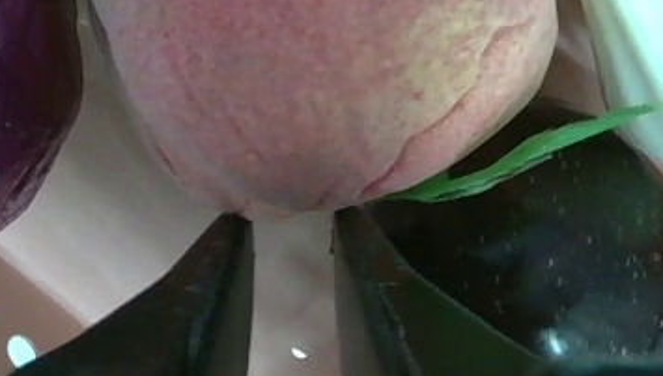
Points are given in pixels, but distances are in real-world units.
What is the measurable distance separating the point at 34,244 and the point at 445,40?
0.407 feet

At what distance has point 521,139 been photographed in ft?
0.48

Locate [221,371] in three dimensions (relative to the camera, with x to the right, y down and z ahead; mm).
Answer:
(-14, 24, 107)

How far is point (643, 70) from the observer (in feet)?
0.41

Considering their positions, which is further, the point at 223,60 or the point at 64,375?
the point at 223,60

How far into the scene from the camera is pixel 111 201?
0.19 meters

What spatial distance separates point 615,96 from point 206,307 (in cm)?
7.8

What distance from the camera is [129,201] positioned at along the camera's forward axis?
0.613ft

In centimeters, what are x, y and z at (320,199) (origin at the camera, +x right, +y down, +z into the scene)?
(-0.2, 0.1, 11.5)

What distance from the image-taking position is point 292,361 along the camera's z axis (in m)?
0.22

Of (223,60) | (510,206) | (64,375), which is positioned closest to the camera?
(64,375)

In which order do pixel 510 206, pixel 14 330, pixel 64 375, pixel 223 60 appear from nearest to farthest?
pixel 64 375
pixel 223 60
pixel 510 206
pixel 14 330

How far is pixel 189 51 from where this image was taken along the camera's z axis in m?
0.10

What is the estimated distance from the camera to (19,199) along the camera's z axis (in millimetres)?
131

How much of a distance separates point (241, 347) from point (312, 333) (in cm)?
8.0

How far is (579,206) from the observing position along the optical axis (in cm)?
14.5

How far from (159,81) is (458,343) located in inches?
2.02

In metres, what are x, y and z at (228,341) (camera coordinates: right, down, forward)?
(-0.015, 0.022, 0.116)

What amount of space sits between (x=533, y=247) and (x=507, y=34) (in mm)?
47

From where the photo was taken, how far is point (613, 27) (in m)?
0.12

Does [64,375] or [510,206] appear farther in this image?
[510,206]

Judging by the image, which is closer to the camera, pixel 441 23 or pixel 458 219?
pixel 441 23

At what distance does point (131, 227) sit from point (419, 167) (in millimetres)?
97
